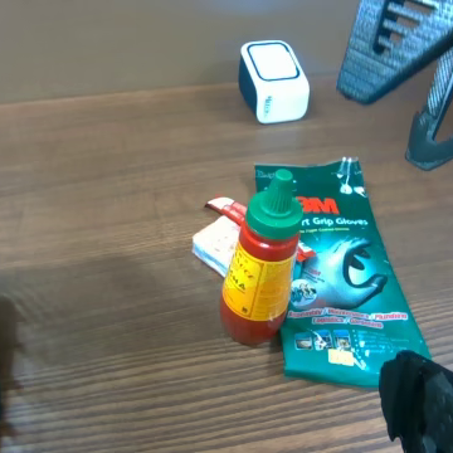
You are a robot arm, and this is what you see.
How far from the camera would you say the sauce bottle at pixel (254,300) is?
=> ~33.4 cm
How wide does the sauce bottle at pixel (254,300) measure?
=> ~4.4 cm
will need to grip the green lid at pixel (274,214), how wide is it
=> ~3.6 cm
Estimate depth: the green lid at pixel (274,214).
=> ~28.8 cm
